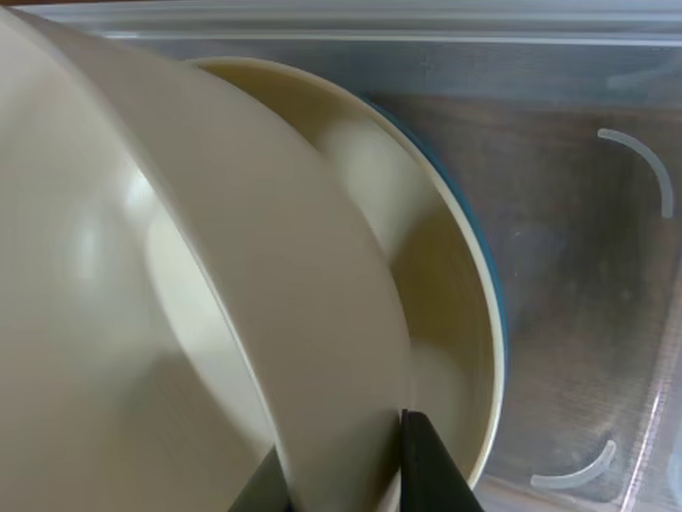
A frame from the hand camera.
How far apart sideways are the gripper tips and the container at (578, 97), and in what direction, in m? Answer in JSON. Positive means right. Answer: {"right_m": 0.085}
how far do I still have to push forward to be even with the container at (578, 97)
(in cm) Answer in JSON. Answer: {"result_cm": 12.1}
